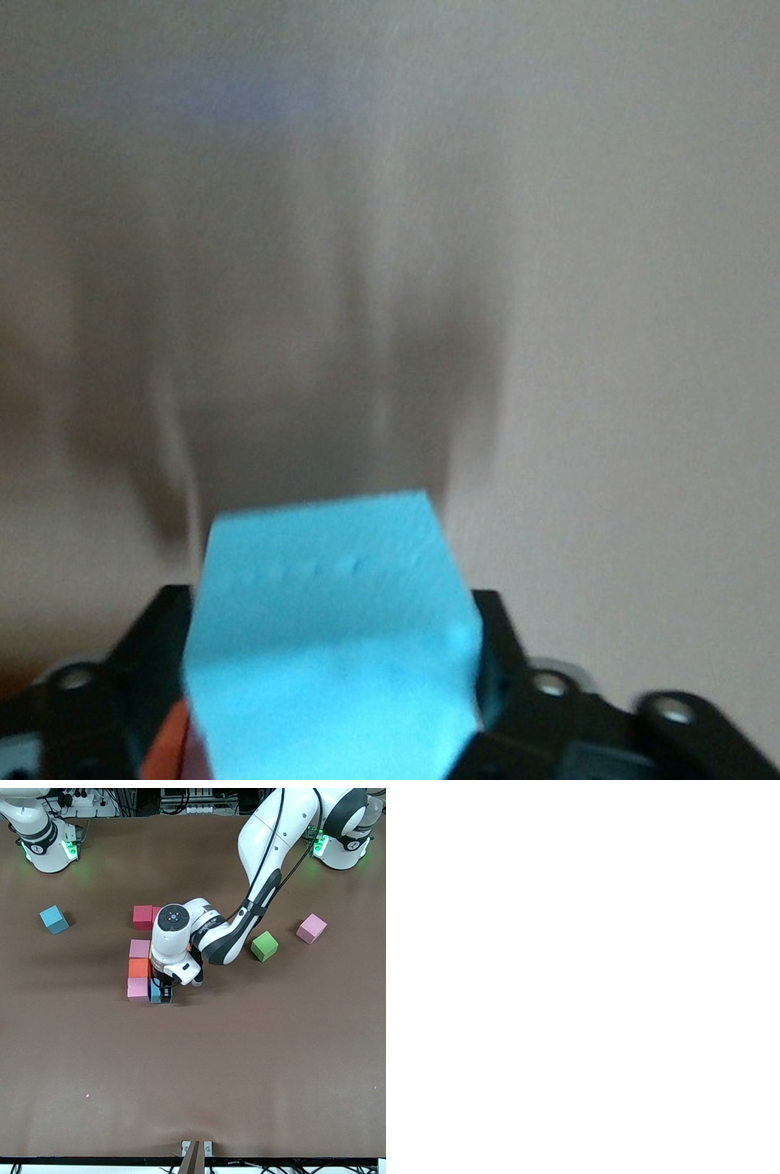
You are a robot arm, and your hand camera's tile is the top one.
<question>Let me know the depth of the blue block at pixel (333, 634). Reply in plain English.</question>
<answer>The blue block at pixel (333, 634) sits 12.3 centimetres from the camera.</answer>
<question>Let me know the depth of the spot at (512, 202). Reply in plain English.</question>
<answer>The spot at (512, 202) sits 15.7 centimetres from the camera.</answer>
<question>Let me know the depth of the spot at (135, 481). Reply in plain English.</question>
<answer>The spot at (135, 481) sits 16.3 centimetres from the camera.</answer>
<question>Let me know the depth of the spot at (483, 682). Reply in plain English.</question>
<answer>The spot at (483, 682) sits 12.7 centimetres from the camera.</answer>
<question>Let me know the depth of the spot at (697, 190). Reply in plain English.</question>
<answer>The spot at (697, 190) sits 16.3 centimetres from the camera.</answer>
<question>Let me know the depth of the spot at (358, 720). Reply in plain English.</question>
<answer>The spot at (358, 720) sits 12.6 centimetres from the camera.</answer>
